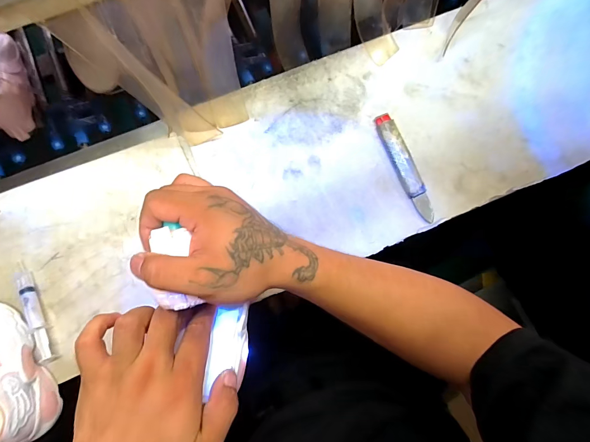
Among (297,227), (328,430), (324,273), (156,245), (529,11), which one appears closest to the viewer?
(156,245)

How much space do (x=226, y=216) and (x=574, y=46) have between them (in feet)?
1.911

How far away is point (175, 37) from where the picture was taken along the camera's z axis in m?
0.374

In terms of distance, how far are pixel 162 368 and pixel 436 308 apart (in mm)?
233

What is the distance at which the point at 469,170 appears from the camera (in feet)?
1.483

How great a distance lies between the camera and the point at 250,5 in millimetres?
537

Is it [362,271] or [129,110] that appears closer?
[362,271]

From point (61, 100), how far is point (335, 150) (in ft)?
1.481

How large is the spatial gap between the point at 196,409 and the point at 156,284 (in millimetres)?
109

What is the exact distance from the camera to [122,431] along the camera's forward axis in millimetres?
230

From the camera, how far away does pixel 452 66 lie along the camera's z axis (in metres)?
0.476

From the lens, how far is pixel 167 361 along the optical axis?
25.8 cm

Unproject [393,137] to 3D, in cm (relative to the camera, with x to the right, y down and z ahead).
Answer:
(13.8, -11.8, 45.0)

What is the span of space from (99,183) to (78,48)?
0.215m

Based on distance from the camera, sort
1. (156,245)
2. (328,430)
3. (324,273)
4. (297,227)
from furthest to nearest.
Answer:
(297,227) > (328,430) > (324,273) > (156,245)

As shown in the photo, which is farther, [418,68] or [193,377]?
[418,68]

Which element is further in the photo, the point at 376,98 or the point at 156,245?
the point at 376,98

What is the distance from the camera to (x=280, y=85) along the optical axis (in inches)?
18.66

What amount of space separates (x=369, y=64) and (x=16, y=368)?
611 millimetres

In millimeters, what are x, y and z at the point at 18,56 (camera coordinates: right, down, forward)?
(-437, -260, 506)

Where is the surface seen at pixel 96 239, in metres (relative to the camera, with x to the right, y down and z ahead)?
(-0.284, 0.026, 0.458)

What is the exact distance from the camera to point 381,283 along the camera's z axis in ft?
0.909

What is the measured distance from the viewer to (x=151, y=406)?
0.781 ft
